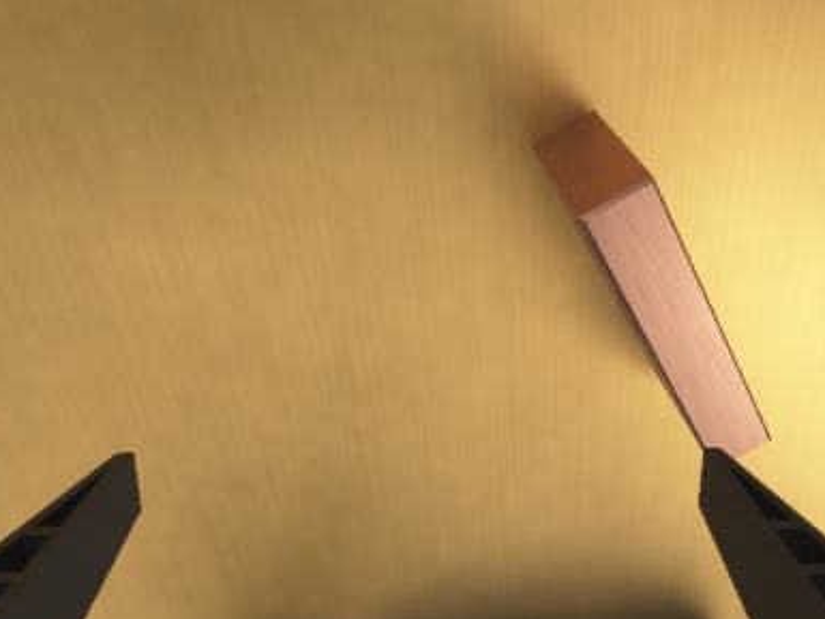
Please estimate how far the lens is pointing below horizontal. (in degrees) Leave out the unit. 53
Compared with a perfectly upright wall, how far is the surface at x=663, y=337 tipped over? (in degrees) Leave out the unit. 89
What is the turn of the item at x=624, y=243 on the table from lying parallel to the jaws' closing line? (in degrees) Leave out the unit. 61
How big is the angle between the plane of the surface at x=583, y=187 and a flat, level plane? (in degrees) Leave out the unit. 90
